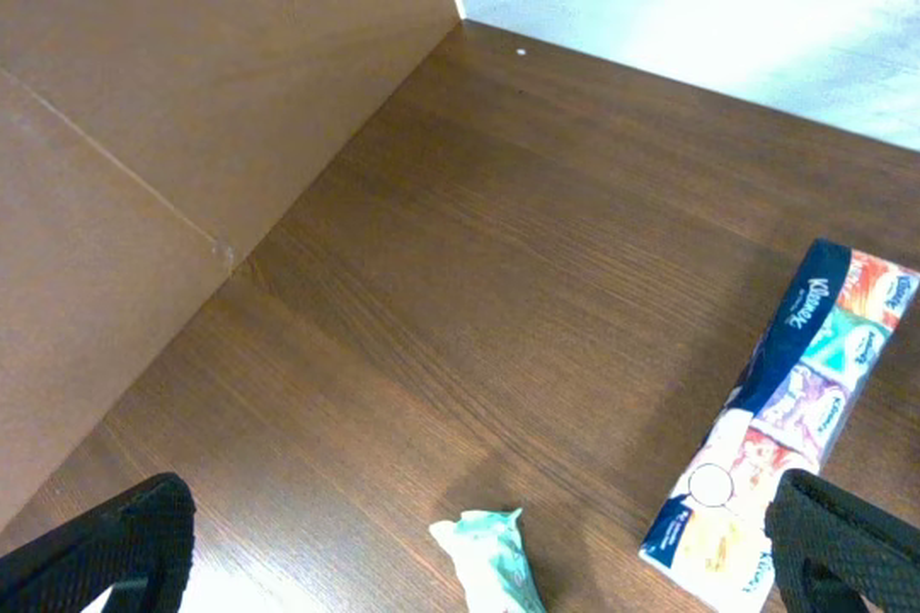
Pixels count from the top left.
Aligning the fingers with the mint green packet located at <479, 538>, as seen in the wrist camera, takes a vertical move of 9.3 inches down.
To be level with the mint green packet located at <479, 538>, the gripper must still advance 7.8 inches.
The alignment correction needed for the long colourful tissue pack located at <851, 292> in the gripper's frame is 9.6 inches right and 3.4 inches down.
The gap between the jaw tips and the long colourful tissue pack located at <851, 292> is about 15.0 inches.
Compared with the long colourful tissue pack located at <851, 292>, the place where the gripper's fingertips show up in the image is lower.
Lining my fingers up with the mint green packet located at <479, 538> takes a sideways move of 0.6 inches left.
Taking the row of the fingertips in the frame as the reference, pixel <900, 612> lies below it.
